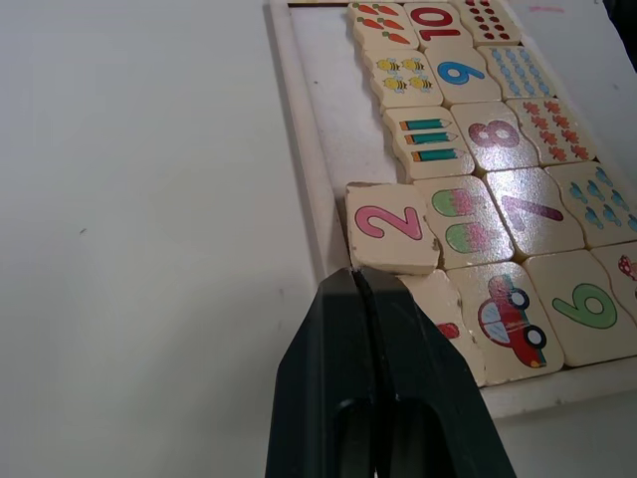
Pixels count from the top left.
How far away from the viewer does the point at (590, 159) sit? A rough figure will do.
16 cm
How much greater is the camera distance to the point at (571, 174) than to the point at (281, 411)? A rough figure will do.
9 cm
Looking at this photo, what's the depth of the point at (545, 204)? A rough figure will do.
14 cm
what's the real distance the point at (476, 261) to the point at (281, 411)
A rough figure will do.
9 cm
Camera distance of the point at (448, 30)? A rough figure will do.
19 cm
Could you tell me how far apart the point at (571, 174) and the point at (276, 35) really are? A rough figure will do.
14 cm
